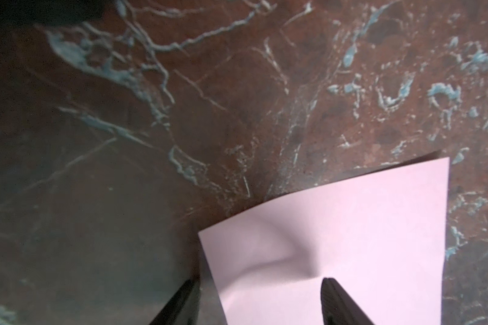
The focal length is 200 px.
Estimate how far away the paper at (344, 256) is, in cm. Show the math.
True size ~ 12.8 cm
Edges: (206, 256), (444, 256)
Apparent size = 444 - 206 = 238 px
Distance from the camera = focal length * true size / apparent size = 200 * 12.8 / 238 = 10.8 cm
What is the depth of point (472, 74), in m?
0.093
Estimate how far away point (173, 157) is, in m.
0.085
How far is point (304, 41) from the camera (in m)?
0.081
